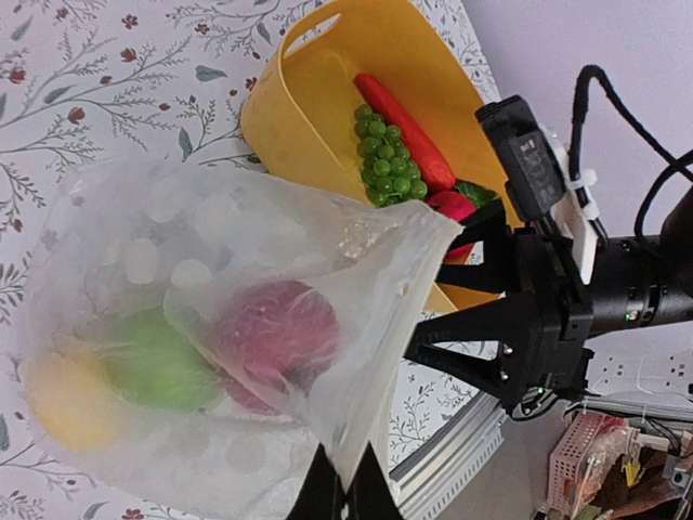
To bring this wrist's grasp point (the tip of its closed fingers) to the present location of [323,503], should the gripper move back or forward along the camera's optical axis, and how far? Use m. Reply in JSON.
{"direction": "back", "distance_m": 0.033}

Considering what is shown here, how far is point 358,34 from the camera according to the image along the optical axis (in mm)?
348

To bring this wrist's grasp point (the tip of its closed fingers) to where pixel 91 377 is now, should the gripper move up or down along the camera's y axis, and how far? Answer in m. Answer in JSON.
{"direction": "down", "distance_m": 0.033}

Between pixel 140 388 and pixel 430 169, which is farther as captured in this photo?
pixel 430 169

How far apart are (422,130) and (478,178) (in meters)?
0.090

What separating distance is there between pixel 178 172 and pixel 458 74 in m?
0.294

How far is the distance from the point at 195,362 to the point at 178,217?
11.1cm

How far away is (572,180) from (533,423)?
26.58 inches

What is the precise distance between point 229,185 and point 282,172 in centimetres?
5.3

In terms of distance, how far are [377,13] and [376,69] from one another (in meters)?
0.079

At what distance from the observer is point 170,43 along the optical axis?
284mm

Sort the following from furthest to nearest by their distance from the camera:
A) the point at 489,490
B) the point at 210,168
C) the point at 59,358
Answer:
the point at 489,490, the point at 210,168, the point at 59,358

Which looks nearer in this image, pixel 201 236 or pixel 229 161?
pixel 201 236

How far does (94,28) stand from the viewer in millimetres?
240

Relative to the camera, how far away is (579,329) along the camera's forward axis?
14.5cm

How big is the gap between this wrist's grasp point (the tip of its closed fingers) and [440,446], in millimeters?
447

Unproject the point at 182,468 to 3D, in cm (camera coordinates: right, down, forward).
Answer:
(-12.2, 16.2, 23.1)

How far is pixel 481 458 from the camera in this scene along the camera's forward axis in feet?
1.697

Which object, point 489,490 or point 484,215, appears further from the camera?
point 489,490

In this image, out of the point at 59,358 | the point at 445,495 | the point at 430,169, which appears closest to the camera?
the point at 59,358

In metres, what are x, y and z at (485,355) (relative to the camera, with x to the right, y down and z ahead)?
(0.218, 0.154, 0.524)

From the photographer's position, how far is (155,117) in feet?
0.912

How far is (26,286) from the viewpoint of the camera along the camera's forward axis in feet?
0.693

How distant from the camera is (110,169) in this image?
0.250m

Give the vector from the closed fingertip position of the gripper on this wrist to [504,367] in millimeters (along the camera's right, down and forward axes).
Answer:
(85, 8, 84)

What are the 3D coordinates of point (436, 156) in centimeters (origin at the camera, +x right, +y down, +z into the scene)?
(11.1, -11.7, 41.8)

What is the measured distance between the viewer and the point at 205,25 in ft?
0.995
